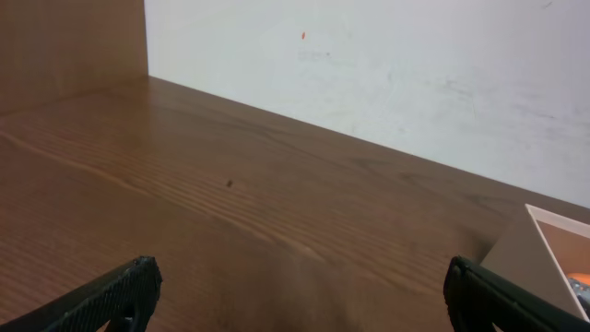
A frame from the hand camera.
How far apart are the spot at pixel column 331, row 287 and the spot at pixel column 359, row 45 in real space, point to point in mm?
420mm

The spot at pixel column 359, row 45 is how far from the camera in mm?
536mm

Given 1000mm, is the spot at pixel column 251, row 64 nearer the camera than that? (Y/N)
Y

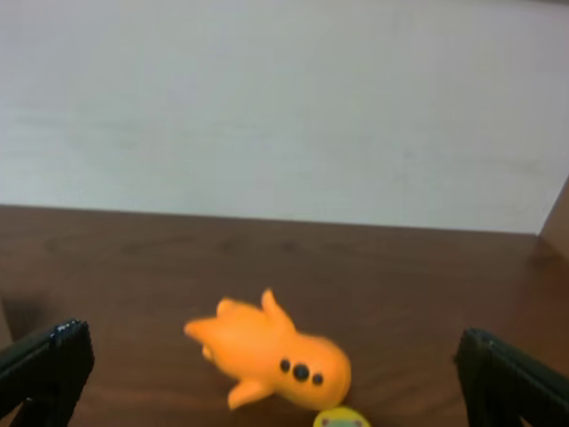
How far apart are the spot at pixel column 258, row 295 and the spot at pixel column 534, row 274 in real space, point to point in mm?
420mm

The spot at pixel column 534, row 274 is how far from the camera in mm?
590mm

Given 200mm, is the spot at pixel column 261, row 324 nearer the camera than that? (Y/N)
N

